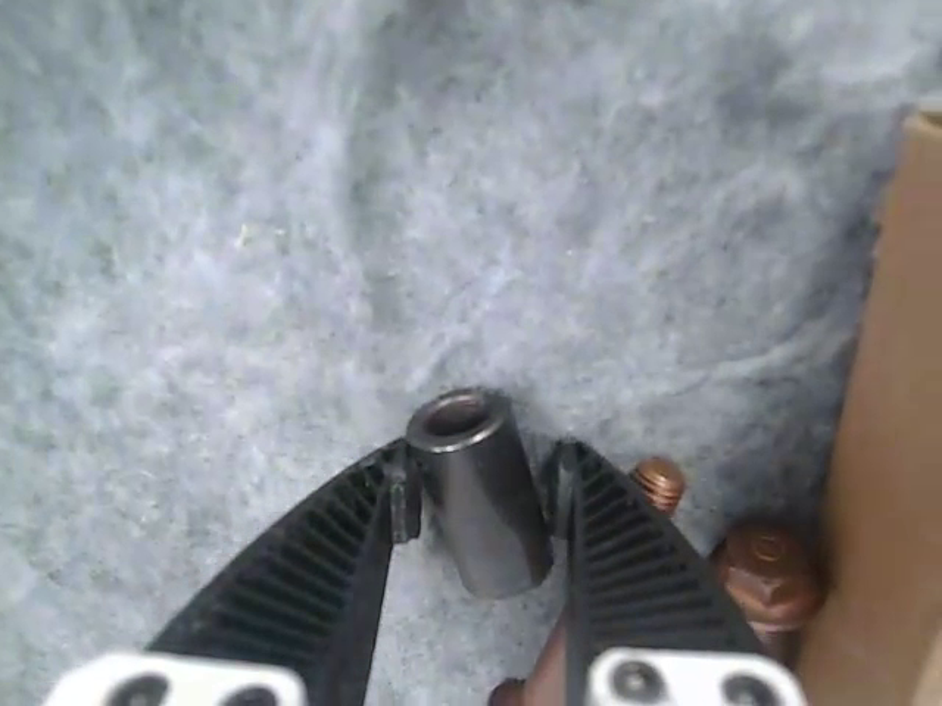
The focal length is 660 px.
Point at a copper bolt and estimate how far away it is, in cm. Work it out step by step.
Position in the image: (658, 477)
Edge pixels: (641, 462), (679, 500)
Size in the image = sqrt((679 - 641)^2 + (500 - 462)^2) = 54 px
True size ≈ 1.0 cm
Depth = focal length * true size / size in the image = 660 * 1.0 / 54 = 12.2 cm
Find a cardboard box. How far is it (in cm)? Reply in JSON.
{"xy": [872, 650], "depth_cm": 10.2}
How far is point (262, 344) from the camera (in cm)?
11.4
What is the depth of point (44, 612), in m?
0.138
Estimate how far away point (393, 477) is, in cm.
11.0
